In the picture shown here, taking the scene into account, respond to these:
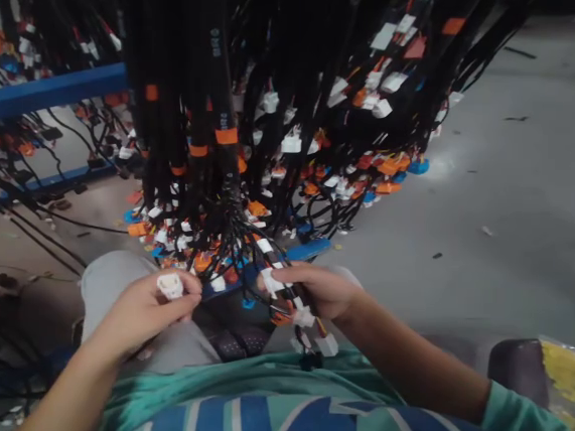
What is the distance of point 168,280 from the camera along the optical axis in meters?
0.256

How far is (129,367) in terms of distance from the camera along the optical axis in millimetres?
314

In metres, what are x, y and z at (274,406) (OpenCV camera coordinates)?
(-0.007, 0.150, 0.182)

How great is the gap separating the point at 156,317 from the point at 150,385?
14.1 cm

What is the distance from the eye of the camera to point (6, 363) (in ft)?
1.707

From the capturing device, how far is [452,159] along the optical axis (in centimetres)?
166.0

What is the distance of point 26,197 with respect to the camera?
0.809 meters

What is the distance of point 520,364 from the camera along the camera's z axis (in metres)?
0.566

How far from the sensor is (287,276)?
0.305 metres

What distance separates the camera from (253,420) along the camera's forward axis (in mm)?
167

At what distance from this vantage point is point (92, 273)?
0.466 meters

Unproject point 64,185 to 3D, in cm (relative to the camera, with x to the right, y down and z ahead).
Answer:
(-67.6, -12.8, 86.4)

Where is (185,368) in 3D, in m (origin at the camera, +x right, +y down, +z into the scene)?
(-0.121, 0.244, 0.350)
